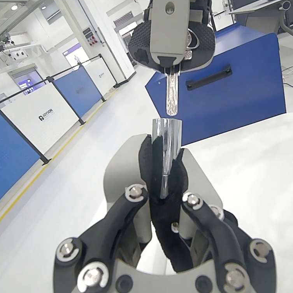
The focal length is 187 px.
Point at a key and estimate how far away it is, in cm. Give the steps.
Pixel: (171, 95)
Endpoints: (172, 116), (172, 74)
Apparent span = 116 - 74 = 42 px
Physical span ≈ 2.8 cm
Distance = focal length × physical span / apparent span = 187 × 2.8 / 42 = 12.5 cm
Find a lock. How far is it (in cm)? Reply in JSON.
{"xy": [167, 148], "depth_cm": 11.2}
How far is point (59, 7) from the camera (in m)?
4.358
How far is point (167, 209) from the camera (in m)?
0.109
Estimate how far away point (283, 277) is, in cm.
24.8
